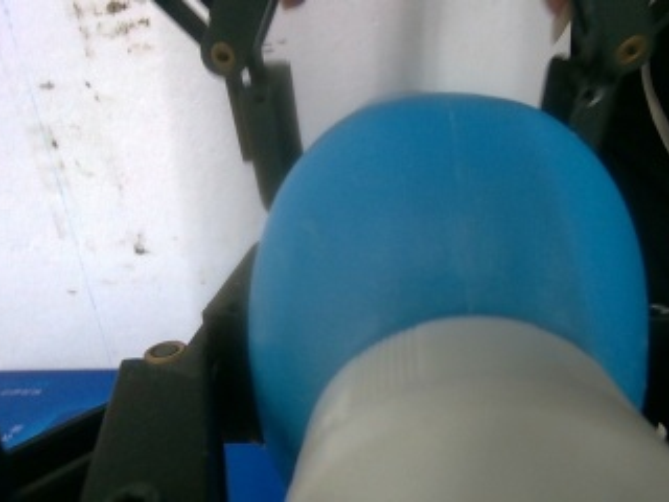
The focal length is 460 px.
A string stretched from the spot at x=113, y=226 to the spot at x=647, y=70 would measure 37.2 cm.
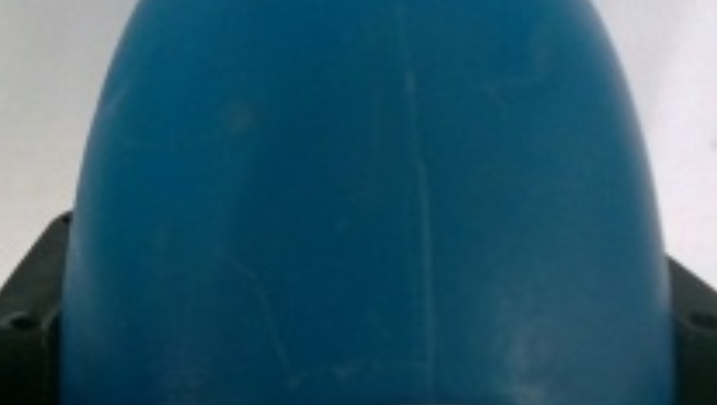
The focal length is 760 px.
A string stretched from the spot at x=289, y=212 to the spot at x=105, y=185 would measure 2.0 cm.
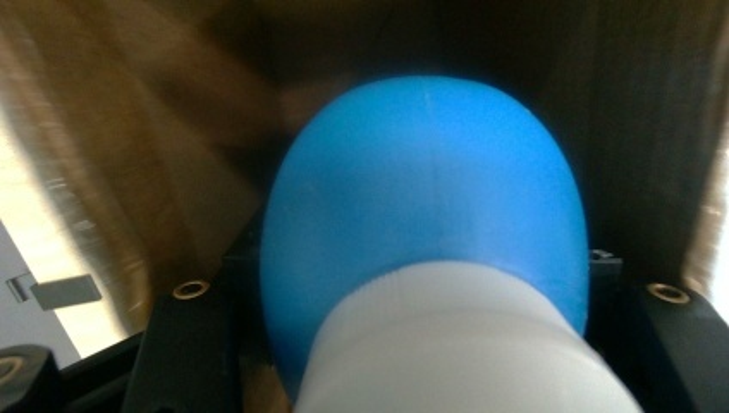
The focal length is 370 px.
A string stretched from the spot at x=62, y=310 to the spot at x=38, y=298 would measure 1.7 cm.
